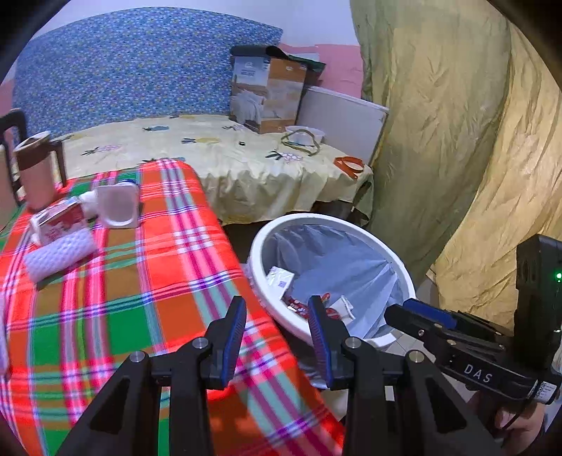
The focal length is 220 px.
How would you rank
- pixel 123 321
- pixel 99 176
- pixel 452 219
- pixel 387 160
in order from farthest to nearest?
pixel 387 160 > pixel 452 219 > pixel 99 176 > pixel 123 321

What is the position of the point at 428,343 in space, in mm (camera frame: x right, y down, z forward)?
(102, 67, 110)

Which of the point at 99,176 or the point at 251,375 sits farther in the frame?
the point at 99,176

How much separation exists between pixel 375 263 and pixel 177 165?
1.470 ft

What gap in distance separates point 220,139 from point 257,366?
0.960m

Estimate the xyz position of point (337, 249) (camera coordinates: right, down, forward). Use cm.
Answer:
(10.6, 0.6, 38.1)

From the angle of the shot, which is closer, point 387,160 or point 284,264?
point 284,264

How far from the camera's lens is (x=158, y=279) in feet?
0.648

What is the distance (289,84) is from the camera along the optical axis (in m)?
1.028

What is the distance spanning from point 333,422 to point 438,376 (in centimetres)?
12.9

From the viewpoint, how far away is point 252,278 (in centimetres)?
23.7

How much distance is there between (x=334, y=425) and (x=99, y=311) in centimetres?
23.5

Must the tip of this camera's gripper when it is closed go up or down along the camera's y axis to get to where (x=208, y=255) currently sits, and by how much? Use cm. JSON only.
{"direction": "up", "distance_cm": 2.4}

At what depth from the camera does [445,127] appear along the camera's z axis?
23.49 inches

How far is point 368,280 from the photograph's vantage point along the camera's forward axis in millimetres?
347

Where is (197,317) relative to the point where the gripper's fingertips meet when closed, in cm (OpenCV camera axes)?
(-7.4, 3.1, 5.0)

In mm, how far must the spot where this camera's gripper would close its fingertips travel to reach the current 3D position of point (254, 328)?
72

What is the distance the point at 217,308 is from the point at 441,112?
3.460 ft

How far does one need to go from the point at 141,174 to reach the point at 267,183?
0.417 metres

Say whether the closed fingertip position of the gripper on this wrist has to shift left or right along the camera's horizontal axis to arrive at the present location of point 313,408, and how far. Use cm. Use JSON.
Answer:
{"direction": "right", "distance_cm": 2.9}

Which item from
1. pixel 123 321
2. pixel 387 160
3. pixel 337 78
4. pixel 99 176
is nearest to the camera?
pixel 123 321

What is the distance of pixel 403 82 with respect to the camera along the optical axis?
67.2cm

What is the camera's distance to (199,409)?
43mm

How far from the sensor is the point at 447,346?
0.282 feet

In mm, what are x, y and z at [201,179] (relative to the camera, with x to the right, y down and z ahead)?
(-215, -186, 557)

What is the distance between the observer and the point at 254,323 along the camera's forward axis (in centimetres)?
19.0
